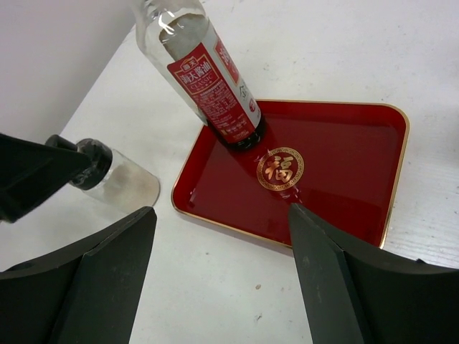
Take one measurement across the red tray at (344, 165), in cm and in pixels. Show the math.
Physical size ~ 23.8 cm
Edge pixels: (182, 169), (397, 177)
Apparent size = sqrt((397 - 182)**2 + (177 - 169)**2) = 215 px
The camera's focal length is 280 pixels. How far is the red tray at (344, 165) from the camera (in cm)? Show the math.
Distance = focal length * physical size / apparent size = 280 * 23.8 / 215 = 31.0 cm
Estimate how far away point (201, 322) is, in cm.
28.5
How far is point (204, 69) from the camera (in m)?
0.243
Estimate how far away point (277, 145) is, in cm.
33.7
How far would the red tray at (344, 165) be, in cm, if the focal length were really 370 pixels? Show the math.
Distance = focal length * physical size / apparent size = 370 * 23.8 / 215 = 41.0 cm
